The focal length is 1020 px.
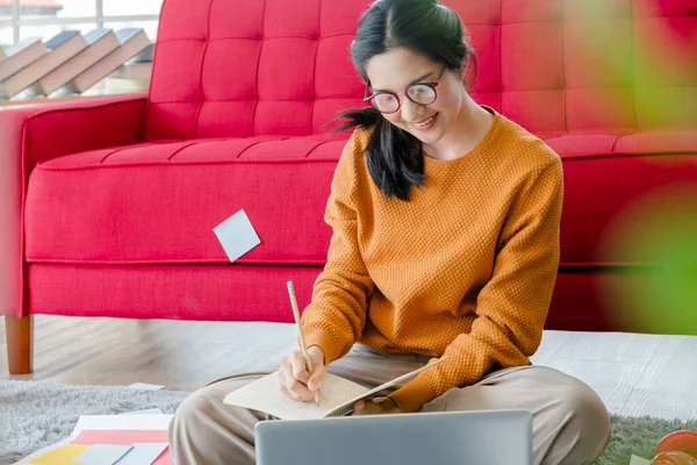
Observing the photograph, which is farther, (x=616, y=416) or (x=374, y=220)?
(x=616, y=416)

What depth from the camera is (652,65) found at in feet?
8.14

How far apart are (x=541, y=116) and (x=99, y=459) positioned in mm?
1386

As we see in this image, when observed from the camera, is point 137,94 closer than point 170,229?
No

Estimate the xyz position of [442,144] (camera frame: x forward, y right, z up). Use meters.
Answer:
(1.56, 0.14, 0.13)

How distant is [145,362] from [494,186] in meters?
1.34

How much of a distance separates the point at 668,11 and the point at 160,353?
60.5 inches

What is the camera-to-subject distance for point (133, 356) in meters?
2.62

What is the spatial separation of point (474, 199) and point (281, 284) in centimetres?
76

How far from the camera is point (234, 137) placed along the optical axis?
279 cm

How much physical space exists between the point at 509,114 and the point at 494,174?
111 cm

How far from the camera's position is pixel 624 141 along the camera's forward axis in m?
2.00

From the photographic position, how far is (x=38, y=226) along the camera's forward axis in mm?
2354

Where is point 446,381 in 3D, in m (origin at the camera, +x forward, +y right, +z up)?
(1.43, 0.14, -0.21)

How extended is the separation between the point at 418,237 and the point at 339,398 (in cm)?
34

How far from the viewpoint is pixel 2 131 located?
2.36 meters

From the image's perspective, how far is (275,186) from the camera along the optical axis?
84.8 inches

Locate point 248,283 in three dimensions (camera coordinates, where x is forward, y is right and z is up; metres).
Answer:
(2.21, -0.22, -0.11)

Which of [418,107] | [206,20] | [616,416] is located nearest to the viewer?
[418,107]

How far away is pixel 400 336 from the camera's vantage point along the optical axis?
5.05 ft

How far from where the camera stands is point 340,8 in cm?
274

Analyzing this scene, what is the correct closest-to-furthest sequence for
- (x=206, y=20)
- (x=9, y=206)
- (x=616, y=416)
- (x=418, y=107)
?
(x=418, y=107), (x=616, y=416), (x=9, y=206), (x=206, y=20)
